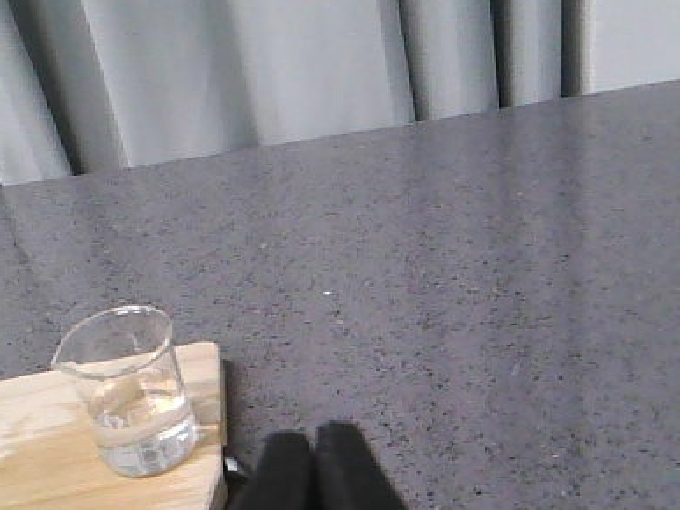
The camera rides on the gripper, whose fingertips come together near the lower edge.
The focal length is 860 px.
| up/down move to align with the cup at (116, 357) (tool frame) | down 0.10 metres |
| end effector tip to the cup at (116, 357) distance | 0.27 metres |
